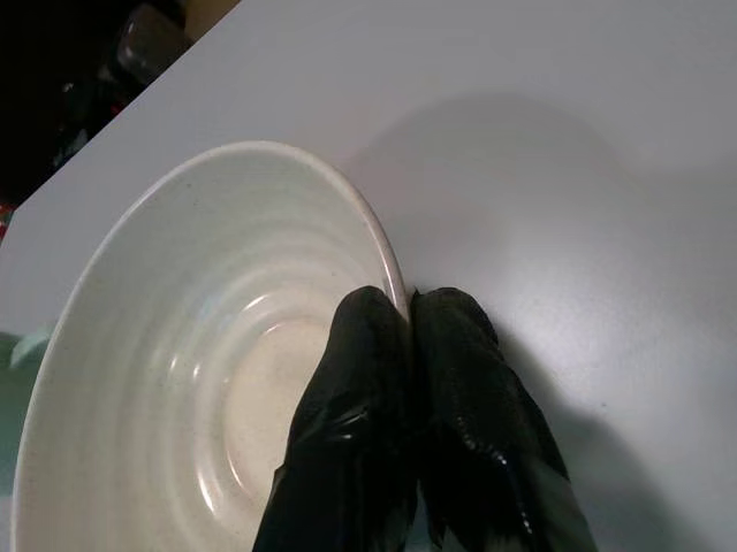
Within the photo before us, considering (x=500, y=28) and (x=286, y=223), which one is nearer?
(x=286, y=223)

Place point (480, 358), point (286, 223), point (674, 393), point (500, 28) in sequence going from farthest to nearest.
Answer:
point (500, 28)
point (286, 223)
point (674, 393)
point (480, 358)

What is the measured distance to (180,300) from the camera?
17.5 centimetres

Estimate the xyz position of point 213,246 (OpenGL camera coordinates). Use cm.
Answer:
(-5.5, 0.9, -16.7)

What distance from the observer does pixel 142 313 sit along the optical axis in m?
0.174

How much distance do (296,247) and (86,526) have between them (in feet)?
0.378

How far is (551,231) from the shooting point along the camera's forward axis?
0.150 meters

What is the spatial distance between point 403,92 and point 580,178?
0.334 ft

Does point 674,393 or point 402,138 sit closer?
point 674,393

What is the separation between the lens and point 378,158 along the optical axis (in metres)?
0.210

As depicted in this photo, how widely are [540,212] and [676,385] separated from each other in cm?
6.5

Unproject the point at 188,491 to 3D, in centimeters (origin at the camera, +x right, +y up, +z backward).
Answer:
(-6.3, -7.7, -16.4)

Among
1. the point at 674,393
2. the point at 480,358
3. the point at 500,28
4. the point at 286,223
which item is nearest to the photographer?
the point at 480,358

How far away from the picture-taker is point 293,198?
142 millimetres

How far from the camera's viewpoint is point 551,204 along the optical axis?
15.4 cm

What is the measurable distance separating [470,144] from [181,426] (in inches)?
6.00

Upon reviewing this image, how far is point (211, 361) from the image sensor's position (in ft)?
0.584

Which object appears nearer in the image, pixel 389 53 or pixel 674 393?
pixel 674 393

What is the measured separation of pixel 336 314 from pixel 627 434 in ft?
0.270

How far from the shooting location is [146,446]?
171 millimetres

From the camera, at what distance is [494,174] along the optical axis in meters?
0.171

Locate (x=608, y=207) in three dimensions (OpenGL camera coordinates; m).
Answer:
(0.073, 0.019, -0.142)
